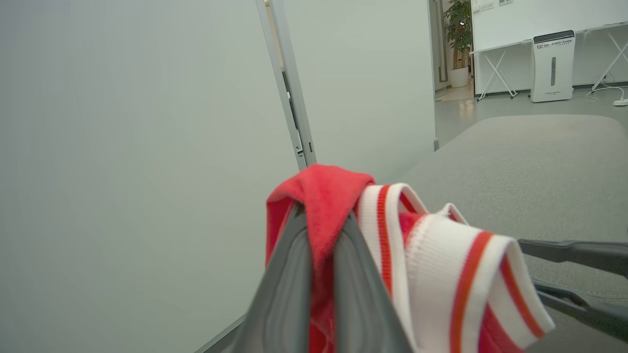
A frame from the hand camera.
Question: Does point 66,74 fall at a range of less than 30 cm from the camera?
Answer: nope

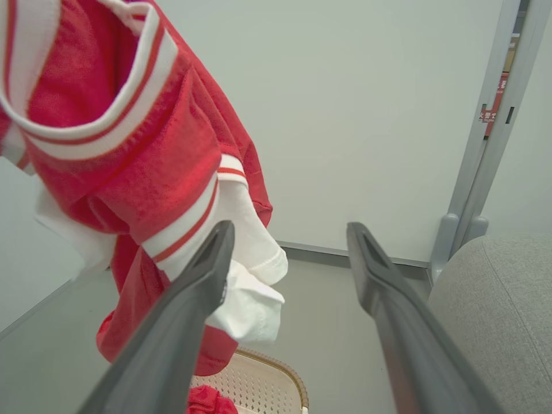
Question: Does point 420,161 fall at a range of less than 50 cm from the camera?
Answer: nope

